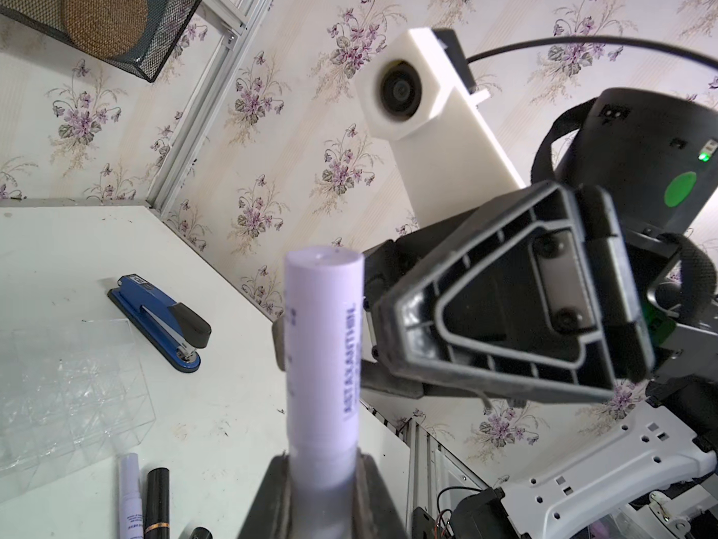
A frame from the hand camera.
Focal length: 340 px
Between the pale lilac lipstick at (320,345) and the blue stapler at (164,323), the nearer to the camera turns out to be the pale lilac lipstick.
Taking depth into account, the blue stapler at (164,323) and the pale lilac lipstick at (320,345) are 44.9 cm apart.
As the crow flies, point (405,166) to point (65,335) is 41.8 cm.
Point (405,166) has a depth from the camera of 16.9 cm.
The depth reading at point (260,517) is 6.5 cm.
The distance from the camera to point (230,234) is 77.1 cm.
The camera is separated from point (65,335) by 35.8 cm.
